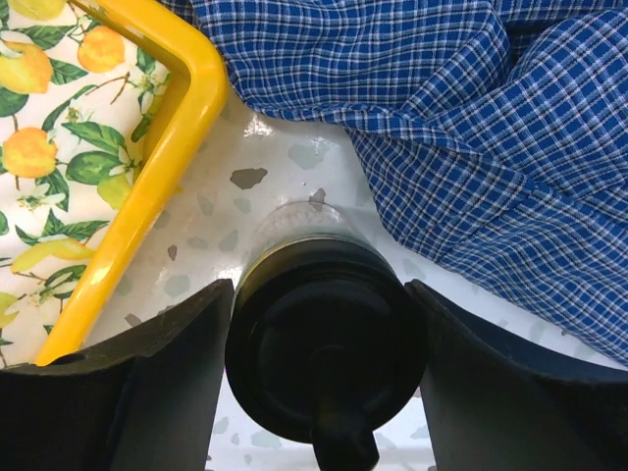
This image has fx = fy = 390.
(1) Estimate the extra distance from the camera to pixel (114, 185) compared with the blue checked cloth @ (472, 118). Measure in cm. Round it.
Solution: 4 cm.
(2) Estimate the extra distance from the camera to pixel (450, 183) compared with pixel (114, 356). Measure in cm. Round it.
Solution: 7 cm.
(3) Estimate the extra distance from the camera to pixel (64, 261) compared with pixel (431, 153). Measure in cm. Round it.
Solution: 3 cm.
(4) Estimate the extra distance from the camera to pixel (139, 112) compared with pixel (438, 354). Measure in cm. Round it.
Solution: 6 cm.
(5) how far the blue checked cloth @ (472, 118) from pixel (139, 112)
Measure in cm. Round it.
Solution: 14 cm.
